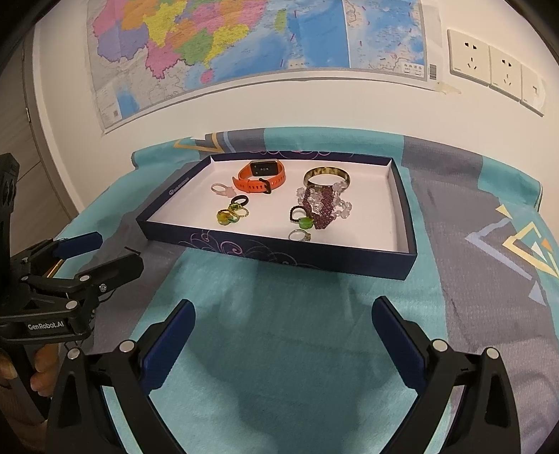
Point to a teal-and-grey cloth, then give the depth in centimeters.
(281, 350), 13.0 centimetres
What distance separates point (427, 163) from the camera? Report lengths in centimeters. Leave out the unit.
30.8
